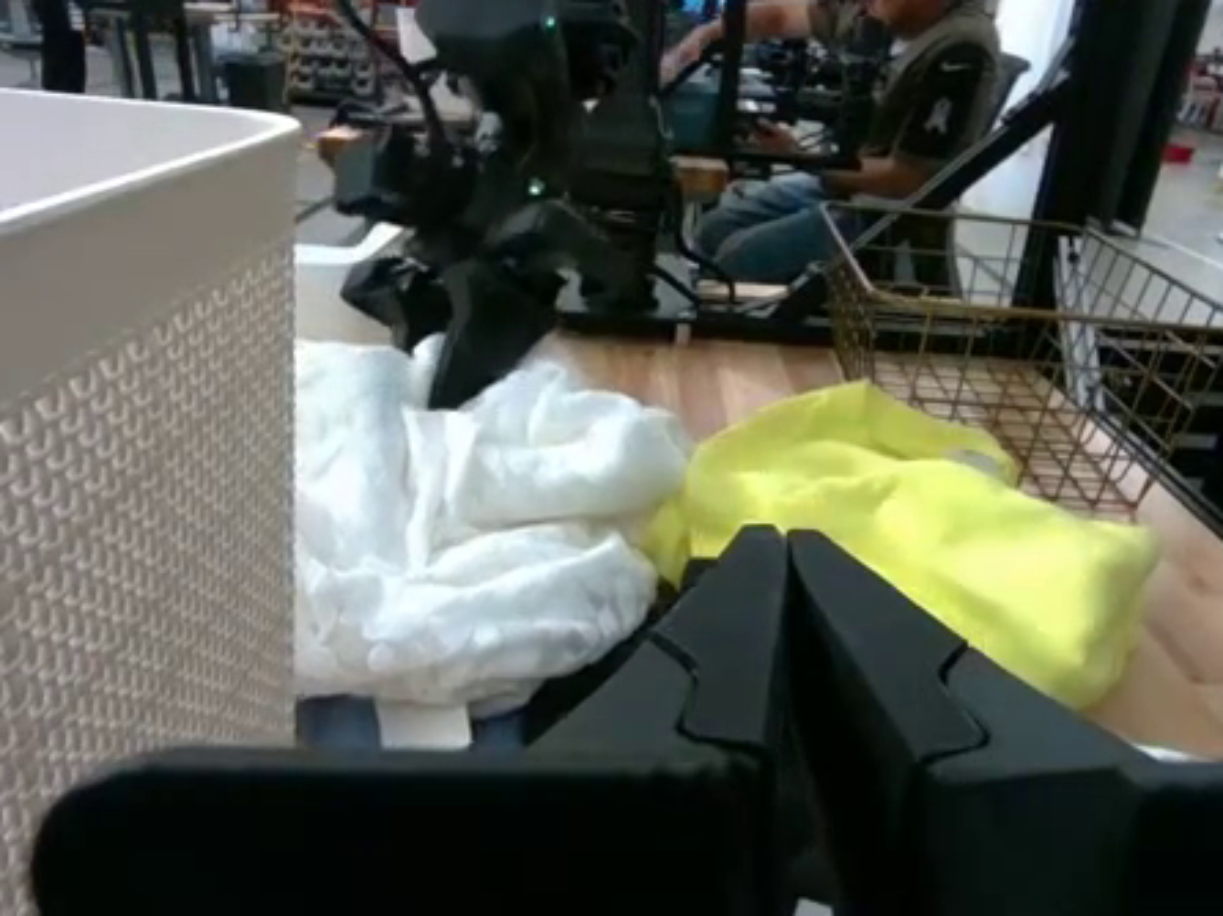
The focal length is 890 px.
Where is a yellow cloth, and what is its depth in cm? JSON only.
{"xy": [837, 464], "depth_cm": 42.8}
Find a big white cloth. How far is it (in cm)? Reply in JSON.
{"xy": [475, 582], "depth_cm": 34.2}
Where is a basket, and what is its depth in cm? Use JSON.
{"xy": [56, 338], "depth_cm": 12.4}
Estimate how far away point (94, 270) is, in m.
0.13
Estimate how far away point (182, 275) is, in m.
0.15
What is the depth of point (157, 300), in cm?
14.7
